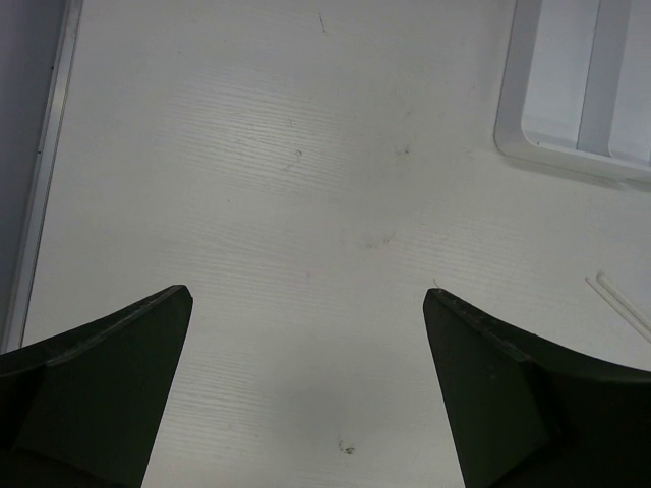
- Tell me how far into the scene point (317,346) sits, measured from the camera. Answer in meters.
- 0.353 meters
- Judge whether point (649,271) lies more than 0.85 meters away from the camera.
- no
- the camera and point (406,299) more than 0.2 meters apart?
- yes
- What's the camera depth reading for point (603,323)? Answer in meters.
- 0.388 meters
- How far away does point (228,285) sit from the point where this was shot? Answer in meters.
- 0.341 meters
- camera to point (394,264) distance pls
Answer in meters.
- 0.359 meters
- What distance separates point (35,74) from the camera? Answer in meters.
- 0.316 meters
